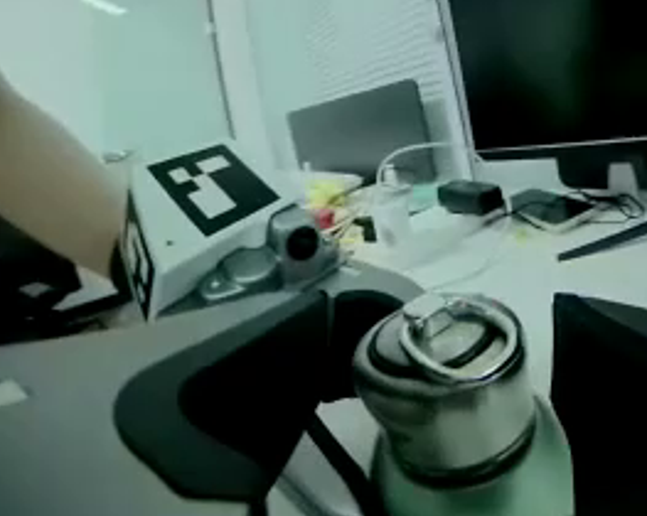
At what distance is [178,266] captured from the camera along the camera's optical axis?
6.31 inches

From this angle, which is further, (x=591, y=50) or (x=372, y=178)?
(x=372, y=178)

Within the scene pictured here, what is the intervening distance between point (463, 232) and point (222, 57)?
2.236m

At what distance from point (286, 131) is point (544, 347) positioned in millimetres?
1382

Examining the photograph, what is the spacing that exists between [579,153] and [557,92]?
0.244 ft

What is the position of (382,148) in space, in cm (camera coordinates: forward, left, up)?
(86.6, -13.6, 25.8)

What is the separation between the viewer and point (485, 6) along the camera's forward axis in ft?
1.118

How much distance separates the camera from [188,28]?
7.194 ft

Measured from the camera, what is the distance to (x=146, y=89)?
88.70 inches

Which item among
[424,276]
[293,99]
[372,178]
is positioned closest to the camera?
[424,276]

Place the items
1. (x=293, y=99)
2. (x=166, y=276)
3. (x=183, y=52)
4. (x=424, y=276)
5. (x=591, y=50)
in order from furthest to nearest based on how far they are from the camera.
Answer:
(x=183, y=52) → (x=293, y=99) → (x=424, y=276) → (x=591, y=50) → (x=166, y=276)

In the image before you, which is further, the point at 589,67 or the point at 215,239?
the point at 589,67

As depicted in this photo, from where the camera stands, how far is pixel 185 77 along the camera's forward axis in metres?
2.298

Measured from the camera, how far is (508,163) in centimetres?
58.1

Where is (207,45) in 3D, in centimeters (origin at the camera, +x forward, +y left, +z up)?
(226.4, 85.6, 134.4)

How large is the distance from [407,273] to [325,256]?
264mm

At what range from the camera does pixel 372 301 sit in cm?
20.0

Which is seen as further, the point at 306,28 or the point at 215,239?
the point at 306,28

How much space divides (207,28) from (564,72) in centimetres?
256.7

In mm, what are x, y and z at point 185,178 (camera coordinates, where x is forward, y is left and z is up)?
(186, 69, 36)

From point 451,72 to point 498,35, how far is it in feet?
0.909

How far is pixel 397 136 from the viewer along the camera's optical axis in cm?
79.3

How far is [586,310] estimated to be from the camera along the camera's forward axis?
0.078 m
